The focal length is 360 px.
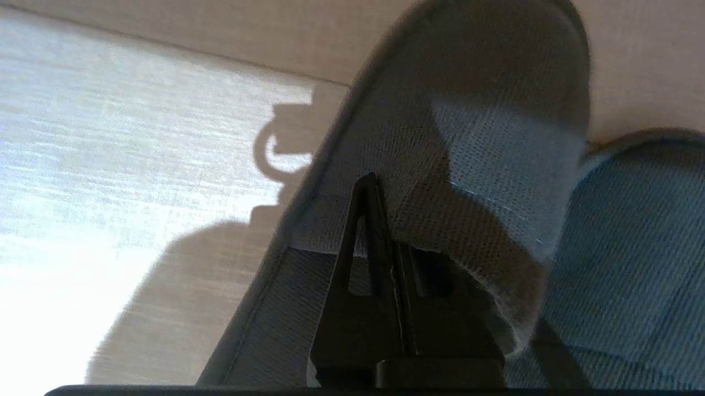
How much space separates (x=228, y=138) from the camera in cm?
17.9

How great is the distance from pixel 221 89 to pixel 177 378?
146 millimetres

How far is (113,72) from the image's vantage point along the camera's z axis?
0.174 metres

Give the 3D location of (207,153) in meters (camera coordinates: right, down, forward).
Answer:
(-0.073, -0.023, 0.178)

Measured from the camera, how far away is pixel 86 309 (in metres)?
0.172

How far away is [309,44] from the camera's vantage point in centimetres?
17.9

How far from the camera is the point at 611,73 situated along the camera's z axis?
193 millimetres

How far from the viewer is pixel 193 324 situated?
0.176 metres

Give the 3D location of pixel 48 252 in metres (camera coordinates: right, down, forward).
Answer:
(-0.149, 0.026, 0.172)

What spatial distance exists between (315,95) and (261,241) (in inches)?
3.13

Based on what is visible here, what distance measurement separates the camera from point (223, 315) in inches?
6.98

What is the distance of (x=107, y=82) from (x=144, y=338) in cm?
12.8

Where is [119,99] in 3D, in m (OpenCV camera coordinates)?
(-0.115, -0.049, 0.174)

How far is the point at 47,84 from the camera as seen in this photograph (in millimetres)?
171

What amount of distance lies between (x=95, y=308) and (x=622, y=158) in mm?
280

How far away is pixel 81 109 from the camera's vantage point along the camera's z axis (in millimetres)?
173

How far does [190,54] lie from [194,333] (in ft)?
0.458

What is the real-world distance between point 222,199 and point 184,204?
0.75 inches
